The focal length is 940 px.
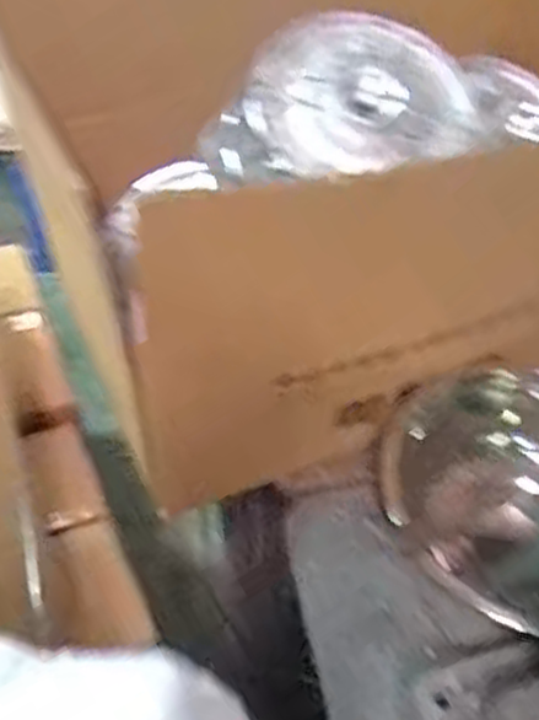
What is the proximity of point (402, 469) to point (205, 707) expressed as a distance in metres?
0.486

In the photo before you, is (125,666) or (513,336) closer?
(125,666)

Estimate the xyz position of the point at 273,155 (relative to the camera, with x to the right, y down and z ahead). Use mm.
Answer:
(3, -130, 601)

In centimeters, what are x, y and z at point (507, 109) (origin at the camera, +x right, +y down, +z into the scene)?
(16.8, -17.5, 65.7)

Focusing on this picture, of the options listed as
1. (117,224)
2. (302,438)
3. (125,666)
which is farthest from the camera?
(302,438)

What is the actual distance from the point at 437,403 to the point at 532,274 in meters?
0.127

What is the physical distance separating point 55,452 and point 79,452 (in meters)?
0.024

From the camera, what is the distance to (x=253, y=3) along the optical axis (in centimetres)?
71.2

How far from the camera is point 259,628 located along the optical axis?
43.33 inches

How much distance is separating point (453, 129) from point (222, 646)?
726mm

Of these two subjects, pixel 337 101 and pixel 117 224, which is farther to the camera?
pixel 117 224

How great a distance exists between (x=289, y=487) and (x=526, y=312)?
0.245 meters

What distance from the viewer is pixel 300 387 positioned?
2.190 ft

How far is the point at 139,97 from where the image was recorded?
2.465 ft

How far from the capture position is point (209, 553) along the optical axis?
3.749 ft

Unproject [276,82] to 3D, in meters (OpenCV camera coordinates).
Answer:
(0.005, -0.171, 0.586)

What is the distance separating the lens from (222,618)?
1.121 meters

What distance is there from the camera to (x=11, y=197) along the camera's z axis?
6.587ft

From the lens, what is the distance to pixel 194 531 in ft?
3.743

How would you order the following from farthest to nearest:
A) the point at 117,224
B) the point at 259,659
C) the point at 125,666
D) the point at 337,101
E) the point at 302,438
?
the point at 259,659, the point at 302,438, the point at 117,224, the point at 337,101, the point at 125,666

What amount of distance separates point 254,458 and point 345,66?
0.298 metres

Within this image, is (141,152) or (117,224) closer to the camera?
(117,224)

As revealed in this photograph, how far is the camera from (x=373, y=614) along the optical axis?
67.9 cm
